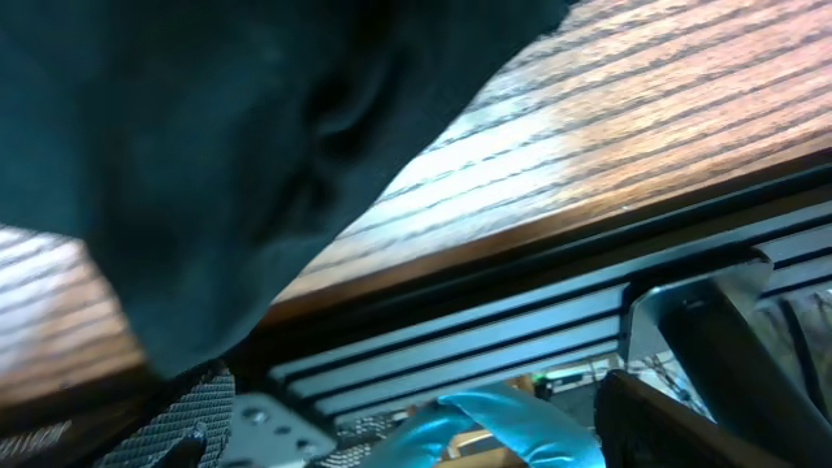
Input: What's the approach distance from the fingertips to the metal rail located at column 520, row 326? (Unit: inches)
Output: 2.2 inches.
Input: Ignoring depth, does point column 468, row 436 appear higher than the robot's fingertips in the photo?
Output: No.
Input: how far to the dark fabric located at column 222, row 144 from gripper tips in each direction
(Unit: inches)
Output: Left: 1.8 inches; up: 1.8 inches; forward: 1.2 inches.
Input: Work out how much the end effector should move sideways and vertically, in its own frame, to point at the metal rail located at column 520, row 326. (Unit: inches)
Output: Right: 1.5 inches; down: 1.1 inches.
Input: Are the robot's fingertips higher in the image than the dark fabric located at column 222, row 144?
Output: No.
